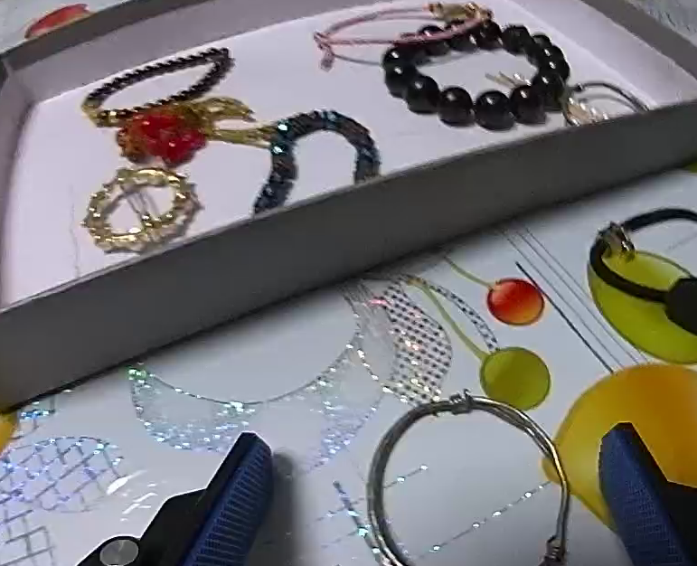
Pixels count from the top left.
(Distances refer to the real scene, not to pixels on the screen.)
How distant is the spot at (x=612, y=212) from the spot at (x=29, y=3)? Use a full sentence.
Between the spot at (x=29, y=3) and the spot at (x=612, y=212), the distance is 49.0 centimeters.

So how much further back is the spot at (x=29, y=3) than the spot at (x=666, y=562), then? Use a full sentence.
The spot at (x=29, y=3) sits deeper in the scene than the spot at (x=666, y=562), by 31.7 centimeters.

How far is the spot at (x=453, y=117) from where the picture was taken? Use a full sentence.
From the lens, the spot at (x=453, y=117) is about 20.9 centimeters away.

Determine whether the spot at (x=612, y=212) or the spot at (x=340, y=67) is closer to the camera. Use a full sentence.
Of the spot at (x=612, y=212) and the spot at (x=340, y=67), the lower depth value goes to the spot at (x=612, y=212).

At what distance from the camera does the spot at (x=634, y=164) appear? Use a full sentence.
The camera depth at the spot at (x=634, y=164) is 17.8 centimeters.

